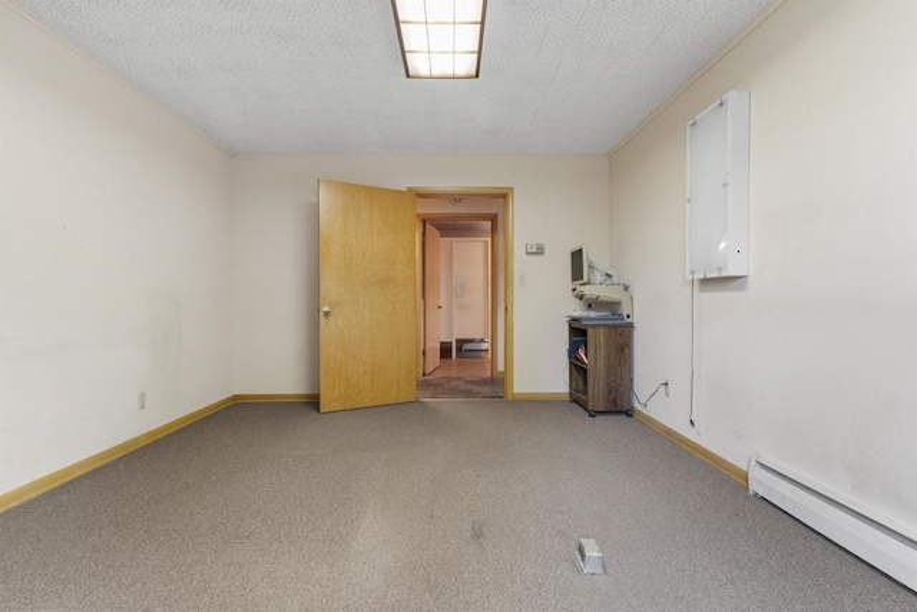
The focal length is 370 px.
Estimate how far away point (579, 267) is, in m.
3.246
